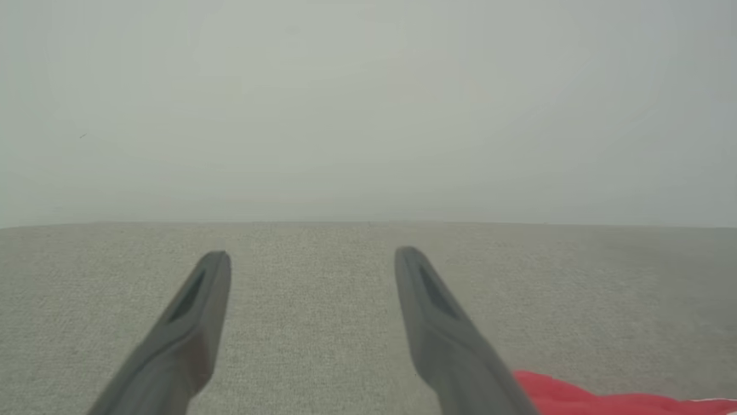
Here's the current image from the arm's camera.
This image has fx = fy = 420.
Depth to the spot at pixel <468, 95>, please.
610 mm
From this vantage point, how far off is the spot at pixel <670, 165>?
720 mm
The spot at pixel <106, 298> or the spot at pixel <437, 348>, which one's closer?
The spot at pixel <437, 348>
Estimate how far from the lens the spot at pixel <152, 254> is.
378 mm
